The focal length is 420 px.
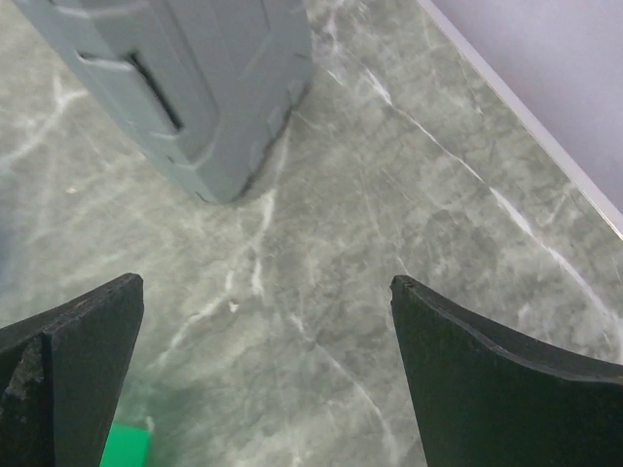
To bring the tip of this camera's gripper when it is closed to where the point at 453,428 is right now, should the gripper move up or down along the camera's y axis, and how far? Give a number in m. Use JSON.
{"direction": "down", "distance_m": 0.027}

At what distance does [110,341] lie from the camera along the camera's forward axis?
11.7cm

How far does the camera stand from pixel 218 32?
0.536ft

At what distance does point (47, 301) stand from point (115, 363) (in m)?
0.149

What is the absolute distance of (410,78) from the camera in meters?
0.274

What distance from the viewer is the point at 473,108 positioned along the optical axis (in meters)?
0.263

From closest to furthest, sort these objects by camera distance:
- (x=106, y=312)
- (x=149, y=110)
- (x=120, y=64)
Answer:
(x=106, y=312), (x=120, y=64), (x=149, y=110)

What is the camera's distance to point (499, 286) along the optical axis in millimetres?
223

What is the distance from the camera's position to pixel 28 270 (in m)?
0.242

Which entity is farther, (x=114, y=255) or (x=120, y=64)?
(x=114, y=255)

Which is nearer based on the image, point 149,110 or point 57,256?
point 149,110

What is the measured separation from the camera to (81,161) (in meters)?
0.268

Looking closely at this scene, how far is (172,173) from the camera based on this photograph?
0.695 feet

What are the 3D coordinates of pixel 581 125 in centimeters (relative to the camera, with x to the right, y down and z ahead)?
(16.2, -6.5, 26.5)

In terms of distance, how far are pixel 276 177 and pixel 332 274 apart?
6.9cm

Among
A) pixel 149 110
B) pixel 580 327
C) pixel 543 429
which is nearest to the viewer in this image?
pixel 543 429

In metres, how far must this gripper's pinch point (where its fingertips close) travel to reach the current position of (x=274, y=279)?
0.083

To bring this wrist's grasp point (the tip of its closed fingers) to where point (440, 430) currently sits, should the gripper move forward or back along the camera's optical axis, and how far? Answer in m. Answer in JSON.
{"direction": "back", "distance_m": 0.041}

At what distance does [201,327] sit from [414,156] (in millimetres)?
156

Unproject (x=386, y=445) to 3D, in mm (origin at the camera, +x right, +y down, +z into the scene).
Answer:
(35, 99, 200)

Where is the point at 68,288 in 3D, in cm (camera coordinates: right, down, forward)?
(-14.2, 3.2, 23.7)

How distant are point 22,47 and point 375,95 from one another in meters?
0.274

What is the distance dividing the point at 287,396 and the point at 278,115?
6.02 inches

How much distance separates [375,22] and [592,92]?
5.49 inches

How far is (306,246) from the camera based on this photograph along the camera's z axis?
0.237 meters

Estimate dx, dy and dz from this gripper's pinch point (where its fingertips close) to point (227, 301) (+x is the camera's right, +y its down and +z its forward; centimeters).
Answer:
(-3.0, 1.9, 8.0)

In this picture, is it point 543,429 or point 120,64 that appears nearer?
point 543,429
